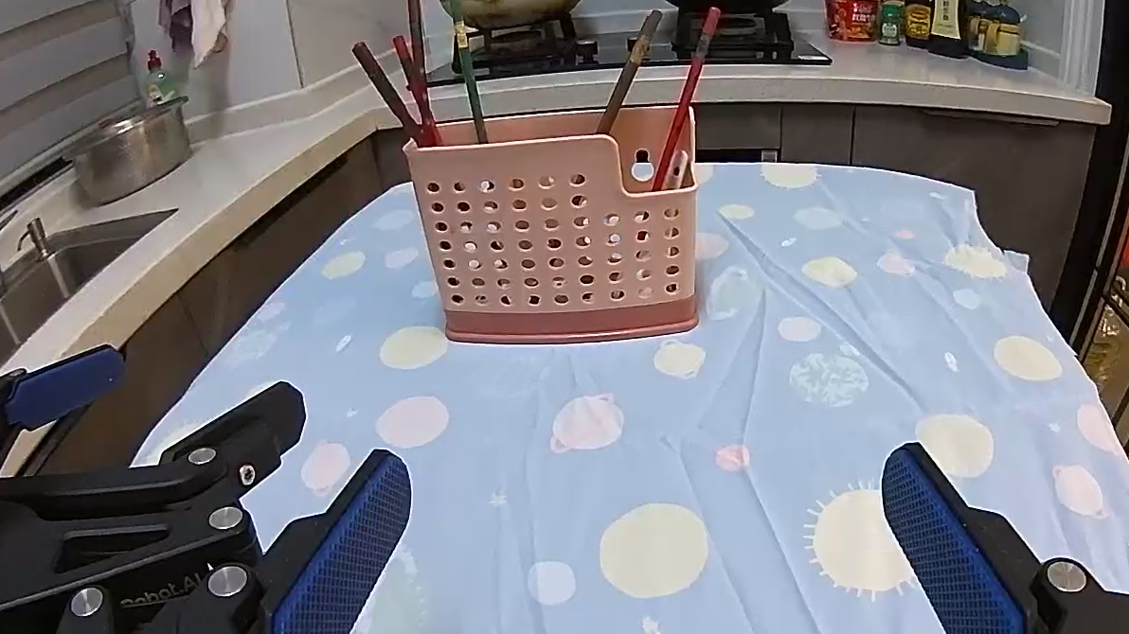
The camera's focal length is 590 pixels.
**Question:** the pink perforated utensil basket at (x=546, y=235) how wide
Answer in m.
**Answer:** 0.179 m

